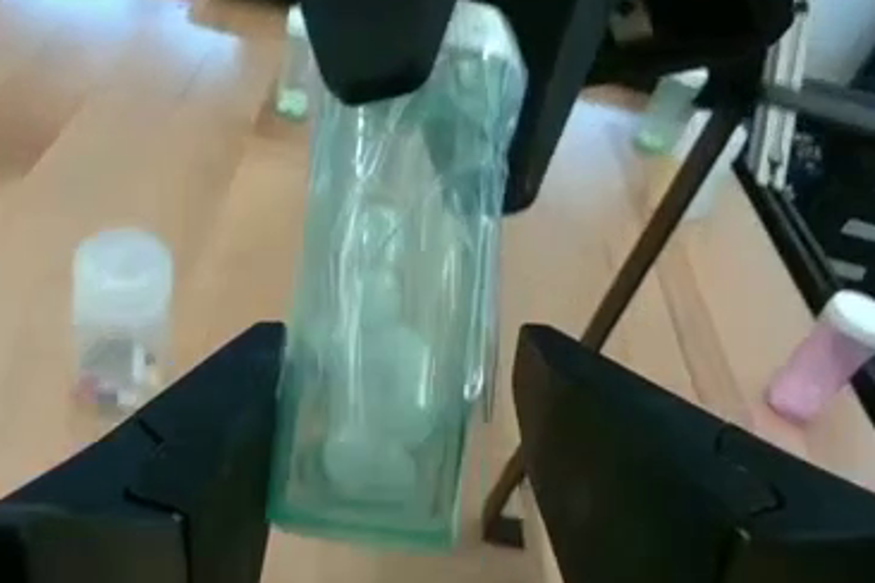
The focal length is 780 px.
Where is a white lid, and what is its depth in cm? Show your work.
Pixel: (123, 261)
Edge pixels: (75, 274), (170, 274)
Apparent span = 170 − 75 = 95 px
True span ≈ 3.1 cm
Distance = focal length × true span ÷ apparent span = 780 × 3.1 ÷ 95 = 25.5 cm
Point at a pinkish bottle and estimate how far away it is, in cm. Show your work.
Pixel: (857, 328)
Edge pixels: (808, 336), (849, 376)
Apparent span = √((849 − 808)² + (376 − 336)²) = 57 px
True span ≈ 2.5 cm
Distance = focal length × true span ÷ apparent span = 780 × 2.5 ÷ 57 = 34.2 cm
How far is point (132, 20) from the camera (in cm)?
53.4
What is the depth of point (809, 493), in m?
0.06
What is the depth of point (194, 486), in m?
0.06
